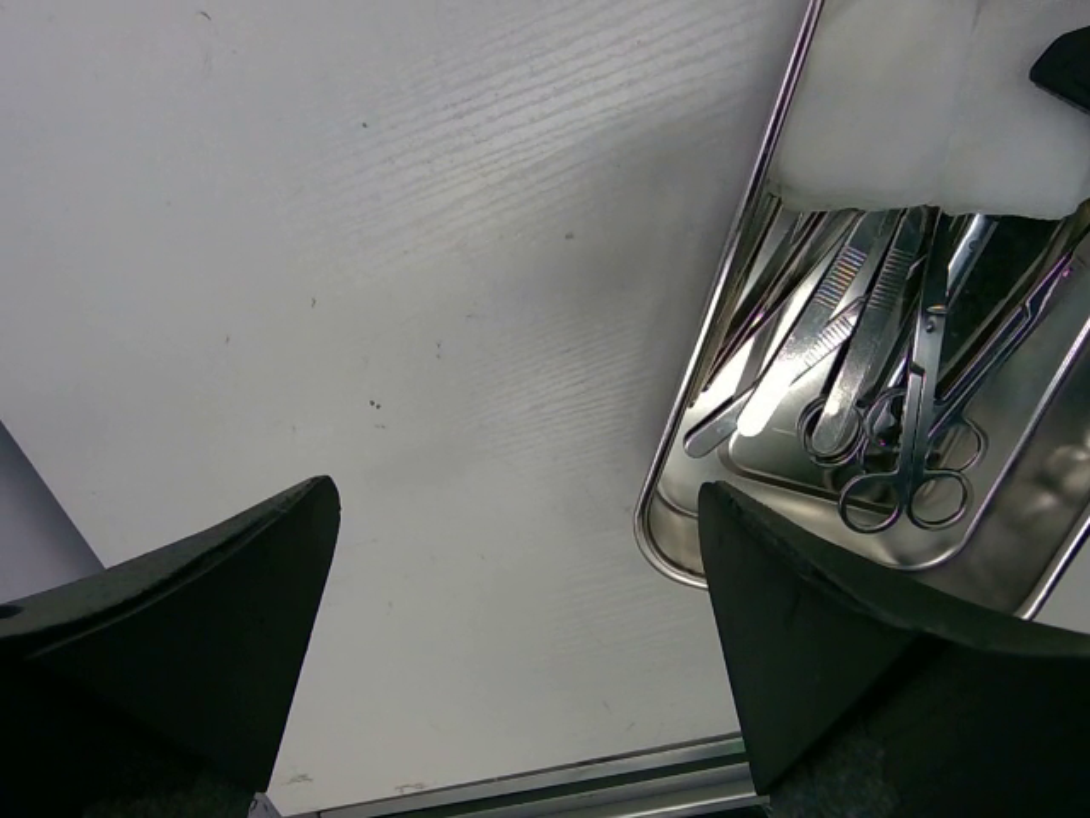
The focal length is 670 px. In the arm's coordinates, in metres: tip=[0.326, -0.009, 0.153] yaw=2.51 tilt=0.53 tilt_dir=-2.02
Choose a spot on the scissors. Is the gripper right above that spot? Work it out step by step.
Scissors: pixel (910, 476)
Going straight down, the gripper lands at: (570, 340)
Error right in the image ≈ 0.140 m
Error up in the image ≈ -0.050 m
Image right, in the arm's axes = (cos(yaw), sin(yaw)) = (cos(2.51), sin(2.51)) = (-0.807, 0.590)
Image up, in the arm's axes = (-sin(yaw), cos(yaw)) = (-0.590, -0.807)
Move = error right × image right + error up × image up = 0.140 × (-0.807, 0.590) + (-0.050) × (-0.590, -0.807) = (-0.083, 0.123) m
New position = tip + move = (0.326, -0.009) + (-0.083, 0.123) = (0.243, 0.114) m
Distance to move = √((-0.083)² + 0.123²) = 0.148 m
Lined up (within 0.02 m)? 0.148 ≥ 0.02, so no
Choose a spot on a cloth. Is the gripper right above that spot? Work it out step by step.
Cloth: pixel (917, 109)
Going straight down, the gripper lands at: (570, 340)
Error right in the image ≈ 0.112 m
Error up in the image ≈ 0.086 m
Image right, in the arm's axes = (cos(yaw), sin(yaw)) = (cos(2.51), sin(2.51)) = (-0.807, 0.590)
Image up, in the arm's axes = (-sin(yaw), cos(yaw)) = (-0.590, -0.807)
Move = error right × image right + error up × image up = 0.112 × (-0.807, 0.590) + 0.086 × (-0.590, -0.807) = (-0.141, -0.003) m
New position = tip + move = (0.326, -0.009) + (-0.141, -0.003) = (0.185, -0.012) m
Distance to move = √((-0.141)² + (-0.003)²) = 0.141 m
Lined up (within 0.02 m)? 0.141 ≥ 0.02, so no
